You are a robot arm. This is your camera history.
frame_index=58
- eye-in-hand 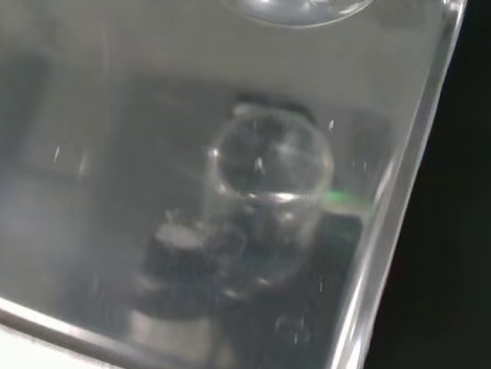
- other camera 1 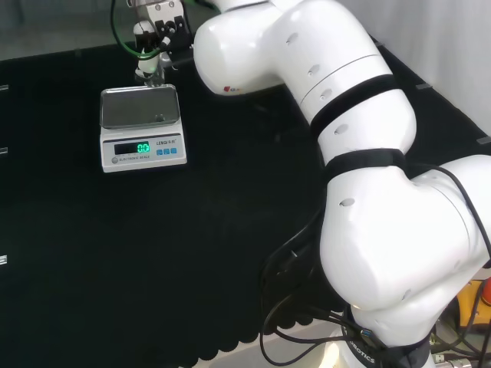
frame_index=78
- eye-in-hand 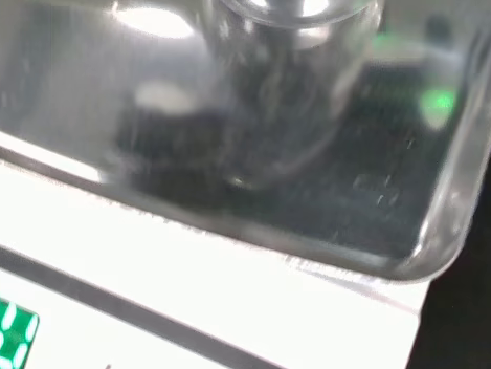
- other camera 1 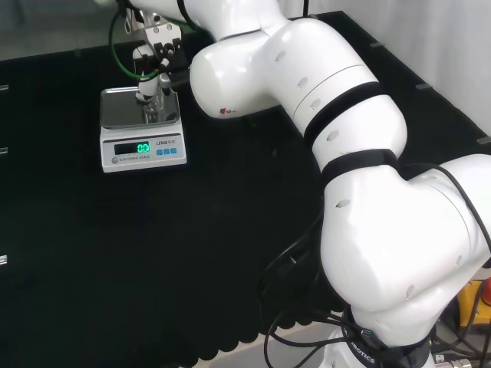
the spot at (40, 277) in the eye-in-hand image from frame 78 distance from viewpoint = 0.158 metres.
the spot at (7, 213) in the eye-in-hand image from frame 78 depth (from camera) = 0.164 metres.
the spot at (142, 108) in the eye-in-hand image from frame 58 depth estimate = 0.285 metres.
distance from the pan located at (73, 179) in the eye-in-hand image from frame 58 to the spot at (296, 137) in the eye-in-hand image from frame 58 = 0.097 metres.
